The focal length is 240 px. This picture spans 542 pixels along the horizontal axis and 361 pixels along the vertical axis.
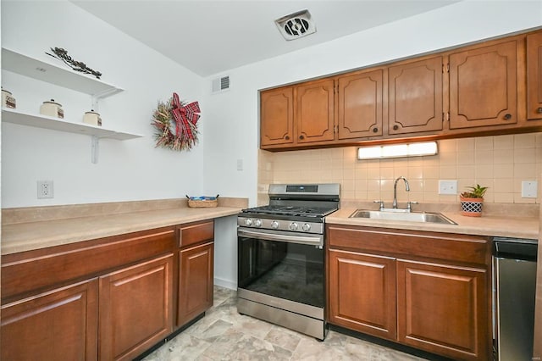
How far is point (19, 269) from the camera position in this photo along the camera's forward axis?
3.43ft

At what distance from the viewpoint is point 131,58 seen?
7.09 feet

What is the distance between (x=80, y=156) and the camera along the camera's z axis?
5.85 ft

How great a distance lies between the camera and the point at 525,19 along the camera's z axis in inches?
63.0

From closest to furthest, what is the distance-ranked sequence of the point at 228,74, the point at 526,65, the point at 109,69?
1. the point at 526,65
2. the point at 109,69
3. the point at 228,74

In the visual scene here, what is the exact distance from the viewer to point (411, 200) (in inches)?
86.0

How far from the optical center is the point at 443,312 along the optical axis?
152 centimetres

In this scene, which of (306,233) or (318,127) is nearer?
(306,233)

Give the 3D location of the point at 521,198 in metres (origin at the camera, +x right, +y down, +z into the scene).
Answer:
(1.89, 0.14, 1.84)

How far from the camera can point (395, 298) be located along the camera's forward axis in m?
1.65

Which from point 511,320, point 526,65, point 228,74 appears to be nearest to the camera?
point 511,320

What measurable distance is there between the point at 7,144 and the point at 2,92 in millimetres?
321

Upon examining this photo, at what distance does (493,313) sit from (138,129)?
288 centimetres

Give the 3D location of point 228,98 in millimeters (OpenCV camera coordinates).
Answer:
(-484, -926, 2760)

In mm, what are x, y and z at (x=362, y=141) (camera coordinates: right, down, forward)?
(793, -343, 2123)

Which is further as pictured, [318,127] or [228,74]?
[228,74]

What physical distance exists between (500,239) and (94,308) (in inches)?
88.9

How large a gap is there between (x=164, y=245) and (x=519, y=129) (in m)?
2.61

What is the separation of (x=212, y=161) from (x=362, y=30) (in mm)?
1955

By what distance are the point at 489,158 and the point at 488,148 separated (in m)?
0.08

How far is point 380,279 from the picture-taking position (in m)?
1.69

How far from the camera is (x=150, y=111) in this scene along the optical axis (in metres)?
2.32

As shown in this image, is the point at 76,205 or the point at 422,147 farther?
the point at 422,147
